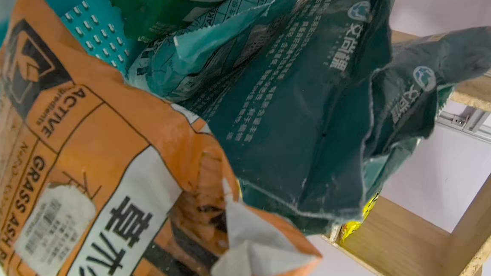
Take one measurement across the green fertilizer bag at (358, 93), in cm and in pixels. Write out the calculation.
Actual size ≈ 12.1 cm
Opposite edges: (292, 15), (409, 153)
Apparent size = √((409 − 292)² + (153 − 15)²) = 181 px
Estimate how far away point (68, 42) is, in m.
0.104
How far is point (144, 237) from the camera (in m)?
0.092
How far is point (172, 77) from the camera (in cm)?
21.1
